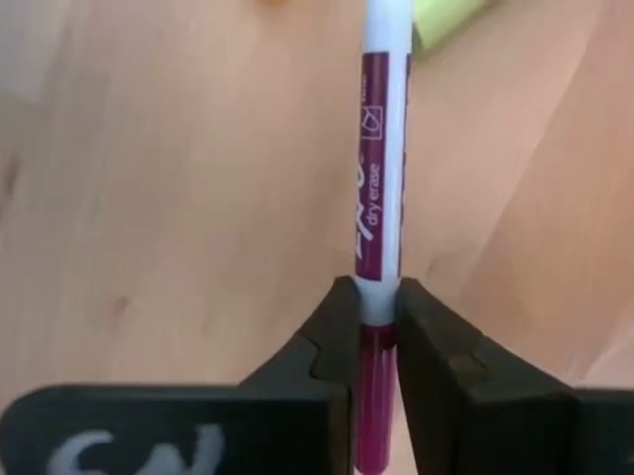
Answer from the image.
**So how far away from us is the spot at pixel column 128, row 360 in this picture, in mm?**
Looks like 144 millimeters.

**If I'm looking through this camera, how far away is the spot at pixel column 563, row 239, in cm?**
It's 12.9 centimeters away.

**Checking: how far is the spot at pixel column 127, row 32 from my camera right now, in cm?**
Roughly 13.2 centimeters.

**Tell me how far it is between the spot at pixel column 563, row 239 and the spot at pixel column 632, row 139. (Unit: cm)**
I get 3.6 centimeters.

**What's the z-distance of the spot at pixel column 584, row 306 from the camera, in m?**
Around 0.131 meters.

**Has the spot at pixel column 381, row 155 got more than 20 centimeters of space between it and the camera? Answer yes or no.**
No

